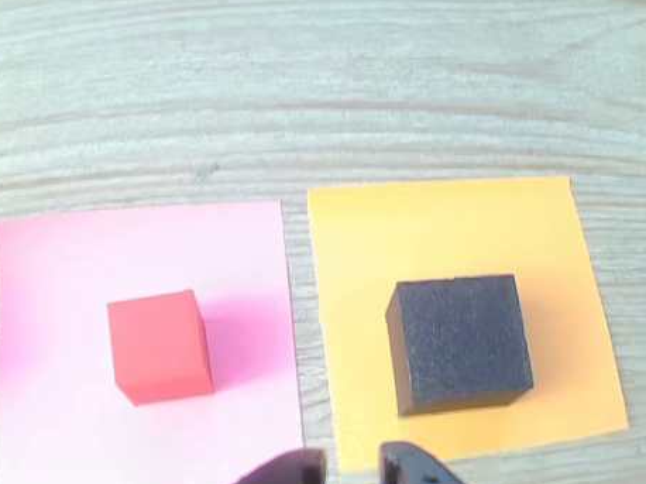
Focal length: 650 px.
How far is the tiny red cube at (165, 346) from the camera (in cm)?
28.4
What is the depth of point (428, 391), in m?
0.27
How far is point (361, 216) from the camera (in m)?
0.33
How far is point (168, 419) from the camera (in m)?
0.29
